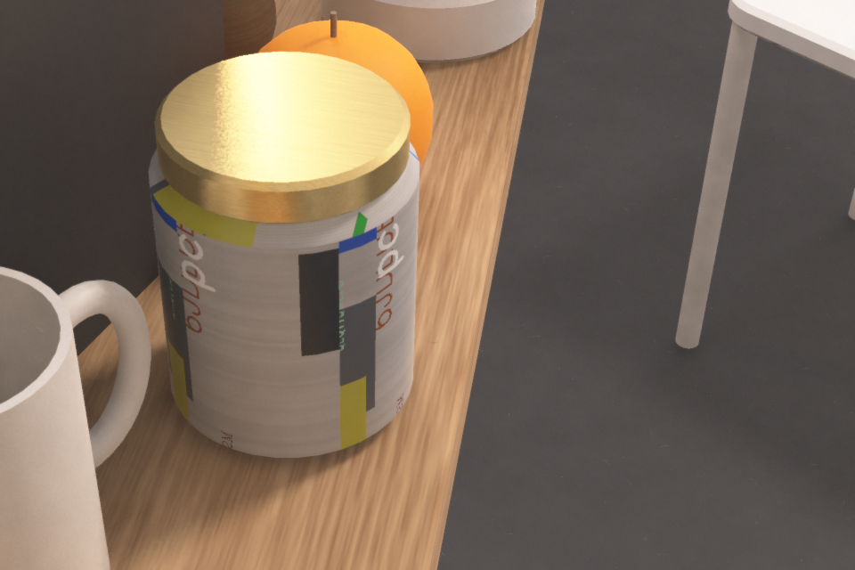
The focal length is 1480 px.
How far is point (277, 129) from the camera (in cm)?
44.5
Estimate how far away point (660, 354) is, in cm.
176.3
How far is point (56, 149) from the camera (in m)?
0.481
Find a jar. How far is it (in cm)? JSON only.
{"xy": [287, 251], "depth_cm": 43.3}
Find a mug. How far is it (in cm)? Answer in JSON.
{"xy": [55, 419], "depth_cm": 38.7}
